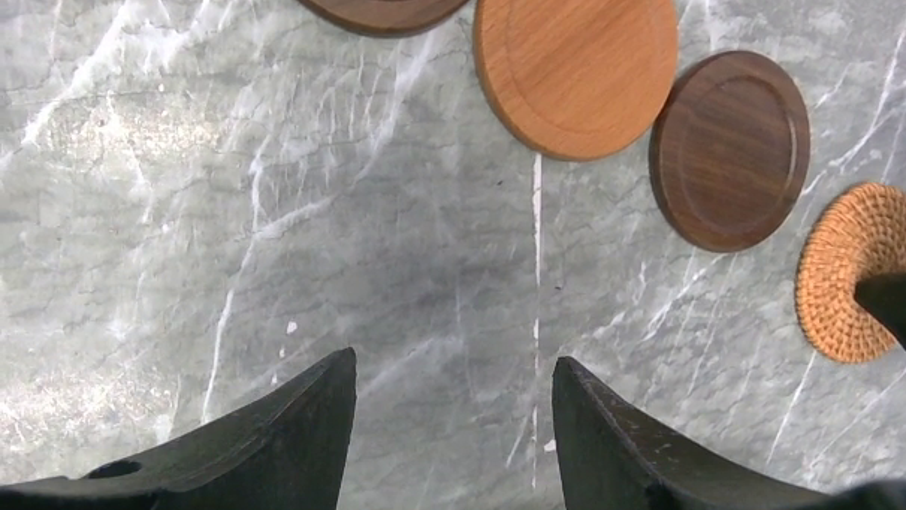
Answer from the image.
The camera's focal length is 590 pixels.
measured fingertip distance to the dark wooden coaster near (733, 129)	19.0 cm
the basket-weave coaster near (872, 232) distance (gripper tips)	27.4 cm
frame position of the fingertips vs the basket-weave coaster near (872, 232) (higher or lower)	lower
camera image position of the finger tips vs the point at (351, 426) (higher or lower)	higher
